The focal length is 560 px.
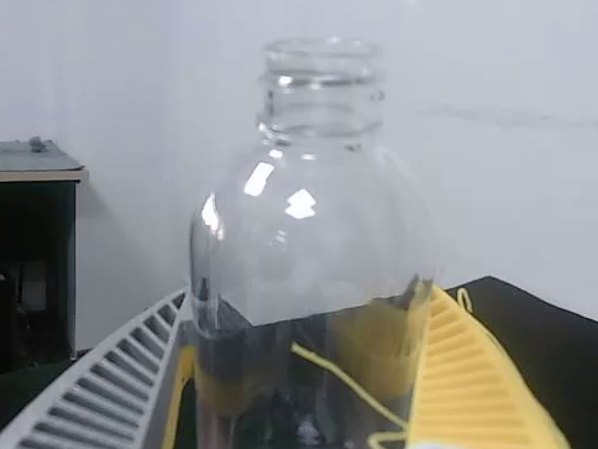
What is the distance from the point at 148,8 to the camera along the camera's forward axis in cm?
154.1

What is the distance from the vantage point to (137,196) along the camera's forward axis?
5.358ft

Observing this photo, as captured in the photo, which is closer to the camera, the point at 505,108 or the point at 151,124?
the point at 505,108

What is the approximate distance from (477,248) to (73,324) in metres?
1.26

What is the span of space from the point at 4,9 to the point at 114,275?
84.1cm

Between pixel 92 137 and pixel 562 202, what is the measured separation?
1349 mm

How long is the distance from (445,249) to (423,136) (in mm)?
164

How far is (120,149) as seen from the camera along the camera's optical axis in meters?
1.60

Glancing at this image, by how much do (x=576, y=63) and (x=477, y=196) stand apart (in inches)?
7.74

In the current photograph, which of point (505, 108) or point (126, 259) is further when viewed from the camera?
point (126, 259)

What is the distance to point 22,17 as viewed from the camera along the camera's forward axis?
1.62 metres

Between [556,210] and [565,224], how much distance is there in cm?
1.8

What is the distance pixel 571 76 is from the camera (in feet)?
2.08

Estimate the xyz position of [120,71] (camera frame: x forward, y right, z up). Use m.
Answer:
(1.589, -0.514, 0.442)

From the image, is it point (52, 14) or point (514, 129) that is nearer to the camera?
point (514, 129)

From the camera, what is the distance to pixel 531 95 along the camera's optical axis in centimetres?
67.5

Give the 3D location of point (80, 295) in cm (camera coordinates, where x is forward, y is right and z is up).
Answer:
(161.4, -63.5, -20.5)

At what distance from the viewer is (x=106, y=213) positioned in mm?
1613

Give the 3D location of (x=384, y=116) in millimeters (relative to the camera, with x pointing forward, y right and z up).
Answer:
(877, 133, 167)

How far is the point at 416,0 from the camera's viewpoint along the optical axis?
806 millimetres

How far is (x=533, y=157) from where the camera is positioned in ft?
2.23
